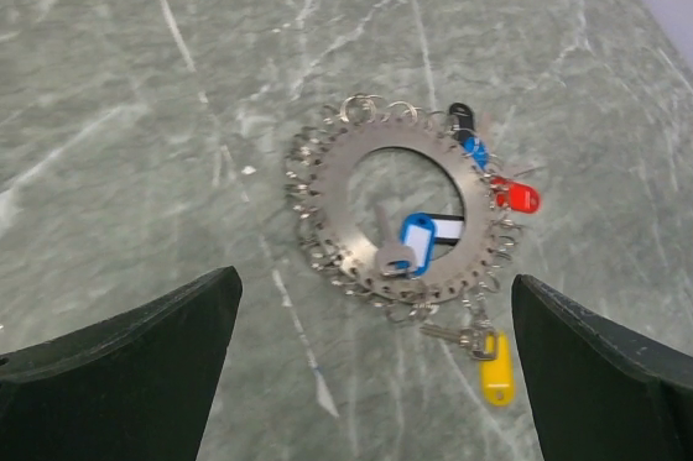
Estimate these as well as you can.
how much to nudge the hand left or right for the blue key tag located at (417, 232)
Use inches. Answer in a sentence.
Measured sideways from the fingers, the position of the blue key tag located at (417, 232) is 0.8 in to the right.

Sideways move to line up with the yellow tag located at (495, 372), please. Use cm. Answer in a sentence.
The horizontal offset in the image from the tool tip to the yellow tag located at (495, 372) is 6.9 cm to the right.

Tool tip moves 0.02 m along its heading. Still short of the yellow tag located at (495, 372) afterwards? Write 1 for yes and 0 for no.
1

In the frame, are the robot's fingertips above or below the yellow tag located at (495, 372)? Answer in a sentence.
In the frame, the robot's fingertips are above the yellow tag located at (495, 372).

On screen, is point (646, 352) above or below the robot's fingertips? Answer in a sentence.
In the picture, point (646, 352) is below the robot's fingertips.

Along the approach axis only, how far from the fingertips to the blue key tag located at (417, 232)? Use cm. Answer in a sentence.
The along-axis distance from the fingertips to the blue key tag located at (417, 232) works out to 11.8 cm.

